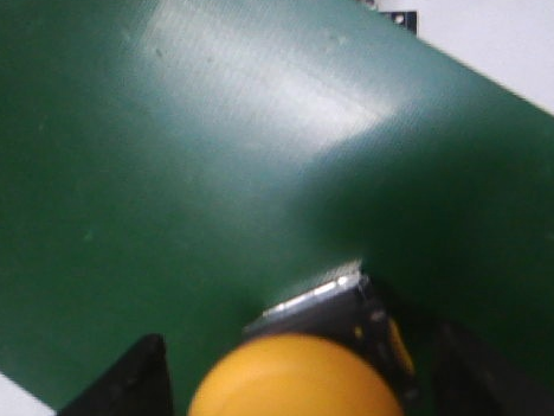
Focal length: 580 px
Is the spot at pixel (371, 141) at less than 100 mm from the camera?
no
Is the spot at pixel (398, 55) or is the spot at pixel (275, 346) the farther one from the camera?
the spot at pixel (398, 55)
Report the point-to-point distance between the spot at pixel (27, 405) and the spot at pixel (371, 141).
~200 mm
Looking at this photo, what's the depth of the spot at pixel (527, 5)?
~212 mm
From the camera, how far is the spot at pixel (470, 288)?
~154 mm
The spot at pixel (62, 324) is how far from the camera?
~177 mm
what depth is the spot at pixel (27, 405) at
~261 mm
